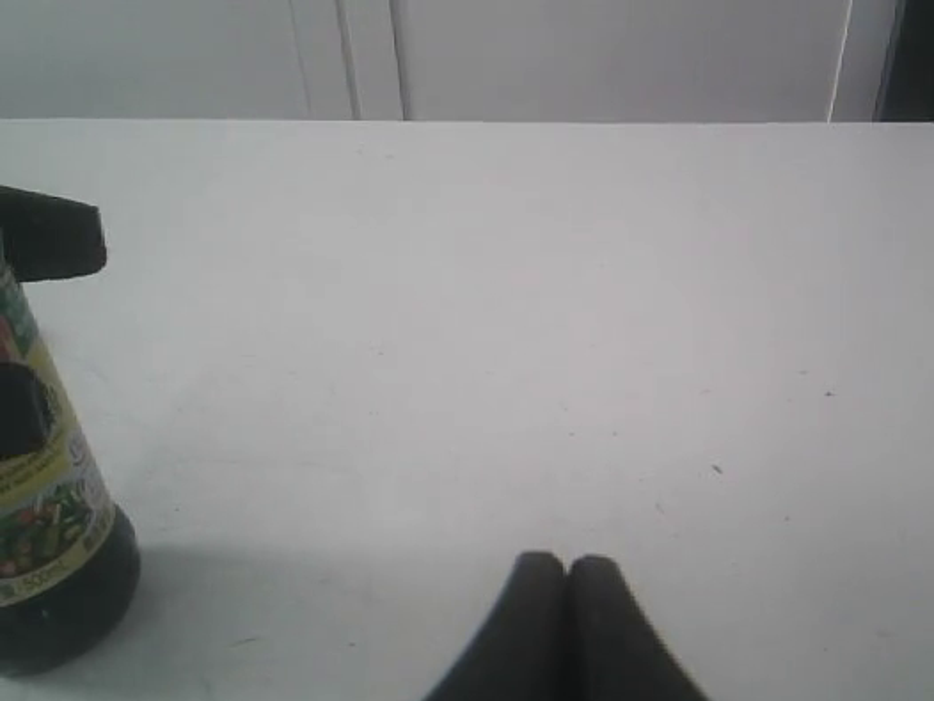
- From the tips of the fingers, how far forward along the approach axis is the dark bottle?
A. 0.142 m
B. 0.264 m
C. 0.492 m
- A. 0.142 m
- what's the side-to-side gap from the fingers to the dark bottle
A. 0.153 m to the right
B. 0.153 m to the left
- B. 0.153 m to the left
